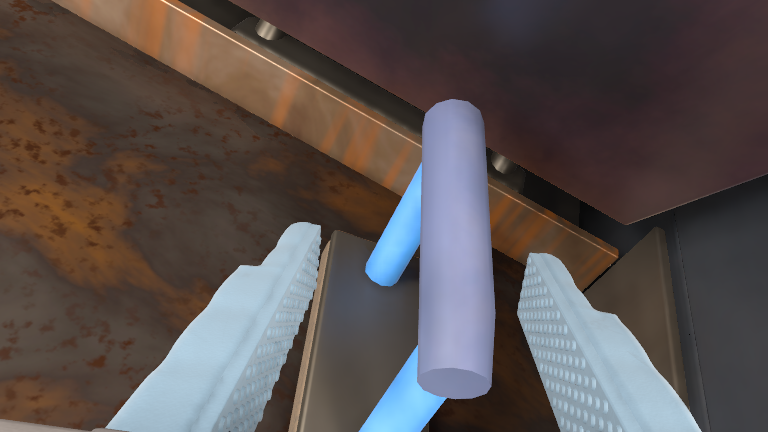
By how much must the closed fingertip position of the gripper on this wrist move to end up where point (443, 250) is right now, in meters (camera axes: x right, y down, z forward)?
(0.016, -0.002, 0.075)

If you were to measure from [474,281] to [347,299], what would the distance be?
147 mm

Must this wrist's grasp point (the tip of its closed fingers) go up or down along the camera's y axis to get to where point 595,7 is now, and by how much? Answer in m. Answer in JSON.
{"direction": "up", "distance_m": 0.122}

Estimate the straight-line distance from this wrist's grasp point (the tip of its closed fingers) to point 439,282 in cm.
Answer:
6.4

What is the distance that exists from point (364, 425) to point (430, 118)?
18.6cm

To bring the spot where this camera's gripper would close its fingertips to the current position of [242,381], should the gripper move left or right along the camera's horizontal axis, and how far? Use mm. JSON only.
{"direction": "left", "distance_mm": 40}

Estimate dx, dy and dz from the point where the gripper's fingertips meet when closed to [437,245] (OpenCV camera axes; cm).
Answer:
(1.3, -0.5, 7.9)

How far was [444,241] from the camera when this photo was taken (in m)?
0.286

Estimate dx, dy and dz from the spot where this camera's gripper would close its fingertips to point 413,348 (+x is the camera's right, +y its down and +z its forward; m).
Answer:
(0.007, 0.070, 0.184)

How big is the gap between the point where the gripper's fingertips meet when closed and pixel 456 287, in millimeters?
61

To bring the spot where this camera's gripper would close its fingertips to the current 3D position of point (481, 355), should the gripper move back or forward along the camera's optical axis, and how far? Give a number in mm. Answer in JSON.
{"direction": "forward", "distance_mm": 41}

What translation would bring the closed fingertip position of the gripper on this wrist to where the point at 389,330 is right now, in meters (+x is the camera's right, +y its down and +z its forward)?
(-0.009, 0.058, 0.186)

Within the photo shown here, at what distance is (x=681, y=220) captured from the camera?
1.591ft

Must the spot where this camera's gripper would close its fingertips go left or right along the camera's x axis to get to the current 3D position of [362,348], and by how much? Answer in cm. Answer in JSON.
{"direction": "left", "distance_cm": 2.7}

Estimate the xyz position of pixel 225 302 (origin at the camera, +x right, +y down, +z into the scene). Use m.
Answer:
(-0.038, 0.020, 0.138)

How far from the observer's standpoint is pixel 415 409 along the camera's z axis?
0.905 feet

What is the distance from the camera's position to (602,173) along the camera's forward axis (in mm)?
420

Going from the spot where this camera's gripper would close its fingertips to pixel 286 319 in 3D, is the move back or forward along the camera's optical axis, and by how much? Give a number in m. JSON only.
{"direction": "back", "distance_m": 0.053}

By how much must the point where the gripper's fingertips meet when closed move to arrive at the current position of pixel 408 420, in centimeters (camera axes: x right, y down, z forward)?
(-0.1, 7.9, 7.3)

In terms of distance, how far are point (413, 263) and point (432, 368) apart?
0.667 feet
